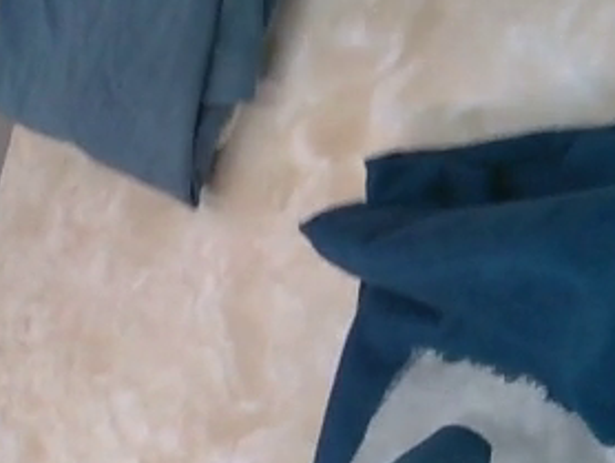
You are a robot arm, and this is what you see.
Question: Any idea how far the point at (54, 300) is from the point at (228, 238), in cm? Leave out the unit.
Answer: 17.8

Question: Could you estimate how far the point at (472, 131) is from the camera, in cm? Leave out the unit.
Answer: 34.4

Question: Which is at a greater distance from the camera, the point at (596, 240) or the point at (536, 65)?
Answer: point at (536, 65)

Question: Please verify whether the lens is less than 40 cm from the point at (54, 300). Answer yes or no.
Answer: No

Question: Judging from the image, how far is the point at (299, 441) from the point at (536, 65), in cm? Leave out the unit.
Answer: 17.9

